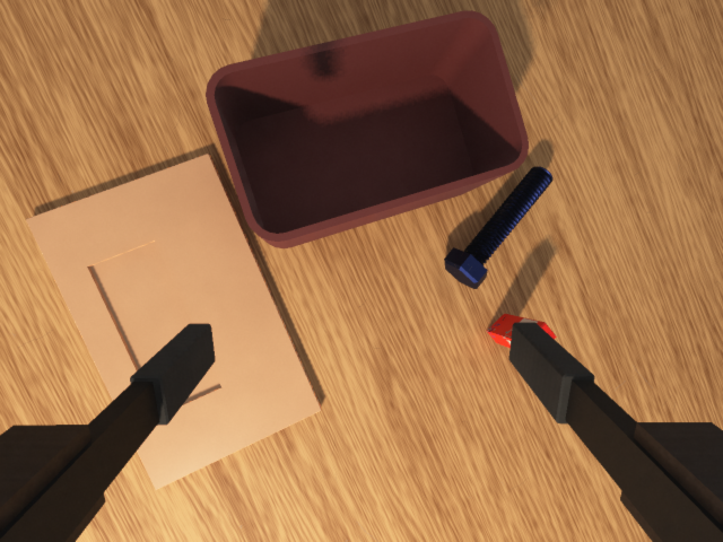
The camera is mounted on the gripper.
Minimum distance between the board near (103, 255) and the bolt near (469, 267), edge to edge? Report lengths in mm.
131 millimeters

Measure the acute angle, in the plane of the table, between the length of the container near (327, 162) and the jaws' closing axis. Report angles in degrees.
18°

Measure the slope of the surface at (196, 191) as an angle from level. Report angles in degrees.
0°

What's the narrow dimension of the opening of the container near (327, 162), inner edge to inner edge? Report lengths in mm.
94 millimeters

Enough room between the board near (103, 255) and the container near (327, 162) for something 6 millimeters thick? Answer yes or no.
yes

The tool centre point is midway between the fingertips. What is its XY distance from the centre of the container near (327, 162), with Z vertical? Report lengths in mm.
116 millimeters

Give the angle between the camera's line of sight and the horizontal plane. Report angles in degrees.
81°

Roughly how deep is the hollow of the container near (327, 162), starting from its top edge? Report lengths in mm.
70 millimeters

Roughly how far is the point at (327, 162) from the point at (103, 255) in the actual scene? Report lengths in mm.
171 millimeters

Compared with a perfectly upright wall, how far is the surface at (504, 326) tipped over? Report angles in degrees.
0°

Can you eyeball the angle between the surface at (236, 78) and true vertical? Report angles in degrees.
0°

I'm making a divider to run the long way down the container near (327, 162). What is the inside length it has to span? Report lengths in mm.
173 millimeters

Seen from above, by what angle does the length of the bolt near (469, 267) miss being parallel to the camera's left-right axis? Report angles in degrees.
49°

